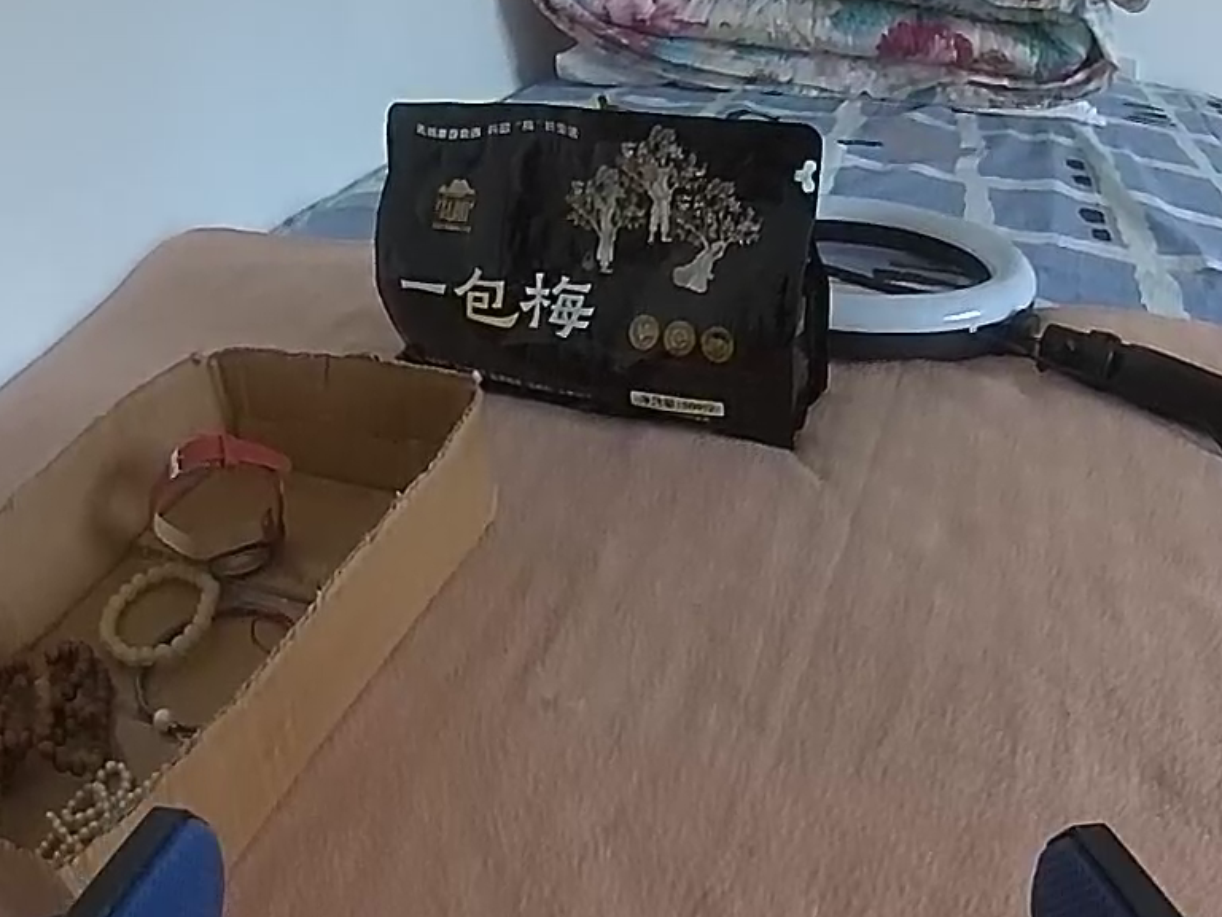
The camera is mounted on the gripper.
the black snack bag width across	148 millimeters
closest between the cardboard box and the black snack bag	The cardboard box
